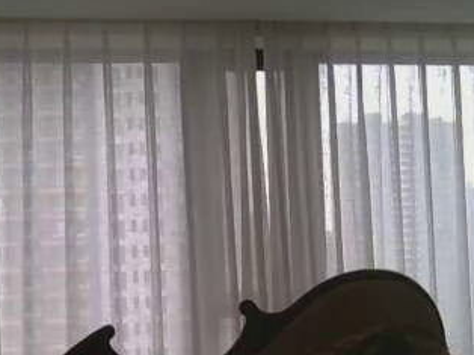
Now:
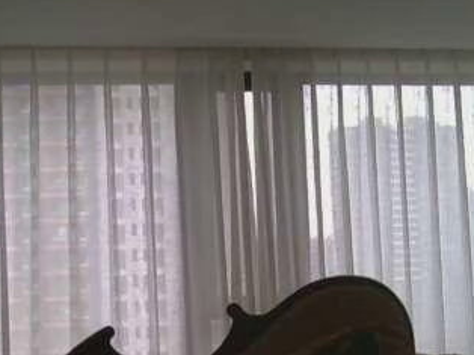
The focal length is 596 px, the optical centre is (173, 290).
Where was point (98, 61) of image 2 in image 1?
[97, 37]
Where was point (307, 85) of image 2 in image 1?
[323, 63]
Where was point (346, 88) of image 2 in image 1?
[366, 67]
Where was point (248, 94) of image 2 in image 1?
[260, 74]
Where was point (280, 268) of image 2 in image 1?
[294, 262]
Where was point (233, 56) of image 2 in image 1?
[243, 31]
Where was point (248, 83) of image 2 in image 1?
[260, 62]
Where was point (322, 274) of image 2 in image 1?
[340, 268]
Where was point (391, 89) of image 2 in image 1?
[415, 69]
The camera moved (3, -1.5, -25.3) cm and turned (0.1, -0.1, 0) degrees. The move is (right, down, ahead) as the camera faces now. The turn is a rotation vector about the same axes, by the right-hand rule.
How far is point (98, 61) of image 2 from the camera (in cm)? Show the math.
In image 1: (97, 37)
Lens distortion: small
Without the rotation = (97, 37) rotated by (-0.1, 0.1, 0) degrees = (98, 38)
Parallax in y = 38 − 61 = -23 px
Pixels from centre = 38 − 290 = -252 px
Depth = (focal length × move down − pixels from centre × move ahead) ÷ parallax = (596 × (-1.5) − (-252) × (-25.3)) ÷ (-23) = (-894 − 6375.6) ÷ (-23) = -7269.6 ÷ (-23) = 316.1 cm
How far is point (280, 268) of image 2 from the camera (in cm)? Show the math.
In image 1: (294, 262)
Lens distortion: small
Without the rotation = (294, 262) rotated by (-0.1, 0.1, 0) degrees = (295, 263)
Parallax in x = 295 − 280 = 15 px
Pixels from centre = 295 − 173 = 122 px
Depth = (focal length × move right − pixels from centre × move ahead) ÷ parallax = (596 × 3 − 122 × (-25.3)) ÷ 15 = (1788 − (-3086.6)) ÷ 15 = 4874.6 ÷ 15 = 325.0 cm
